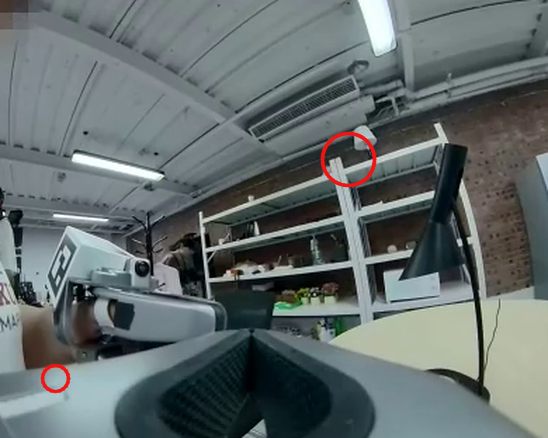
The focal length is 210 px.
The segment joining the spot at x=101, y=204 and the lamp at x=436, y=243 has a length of 5.31 meters.
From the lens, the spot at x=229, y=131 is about 2.55 meters away.
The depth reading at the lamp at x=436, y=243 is 0.36 meters.
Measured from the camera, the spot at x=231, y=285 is 3.12 meters away.
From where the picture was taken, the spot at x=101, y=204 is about 3.78 meters away.
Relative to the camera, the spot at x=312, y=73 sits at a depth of 1.64 meters.
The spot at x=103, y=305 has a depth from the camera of 0.13 meters.
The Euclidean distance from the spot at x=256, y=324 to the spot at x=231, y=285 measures 2.30 meters.
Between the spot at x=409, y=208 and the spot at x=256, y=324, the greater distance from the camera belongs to the spot at x=409, y=208.
